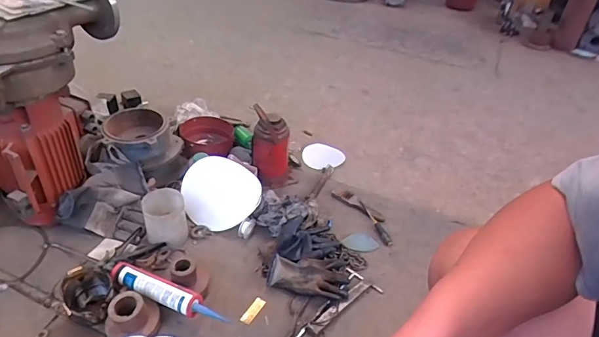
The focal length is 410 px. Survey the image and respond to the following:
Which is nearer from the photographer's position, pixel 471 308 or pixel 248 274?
pixel 471 308

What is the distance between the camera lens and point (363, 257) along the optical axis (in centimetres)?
121.0

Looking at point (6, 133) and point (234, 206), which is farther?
point (234, 206)

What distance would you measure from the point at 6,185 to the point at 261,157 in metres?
0.758

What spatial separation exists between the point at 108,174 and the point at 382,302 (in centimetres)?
89.9

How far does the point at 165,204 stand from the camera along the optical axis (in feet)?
3.974

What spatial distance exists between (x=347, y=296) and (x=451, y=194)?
0.695 metres

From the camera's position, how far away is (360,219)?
1.354 meters

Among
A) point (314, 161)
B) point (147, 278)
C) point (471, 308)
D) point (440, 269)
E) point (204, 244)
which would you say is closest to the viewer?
point (471, 308)

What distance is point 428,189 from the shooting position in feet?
5.062

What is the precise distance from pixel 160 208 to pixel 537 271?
41.46 inches

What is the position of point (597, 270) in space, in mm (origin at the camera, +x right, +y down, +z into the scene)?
(255, 87, 347)

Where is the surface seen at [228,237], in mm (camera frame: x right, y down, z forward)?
(-218, 210, 1246)

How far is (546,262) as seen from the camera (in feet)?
1.245

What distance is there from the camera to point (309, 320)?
3.318ft

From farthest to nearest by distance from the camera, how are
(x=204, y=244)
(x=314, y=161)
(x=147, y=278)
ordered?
(x=314, y=161), (x=204, y=244), (x=147, y=278)

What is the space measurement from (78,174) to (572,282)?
127.9 centimetres

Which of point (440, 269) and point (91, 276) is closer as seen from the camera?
point (440, 269)

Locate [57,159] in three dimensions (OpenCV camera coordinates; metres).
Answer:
(-0.687, -0.025, 1.155)

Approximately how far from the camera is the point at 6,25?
34.68 inches

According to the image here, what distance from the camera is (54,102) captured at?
108.2 centimetres

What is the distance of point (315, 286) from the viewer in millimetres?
1068

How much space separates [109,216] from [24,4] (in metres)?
0.594
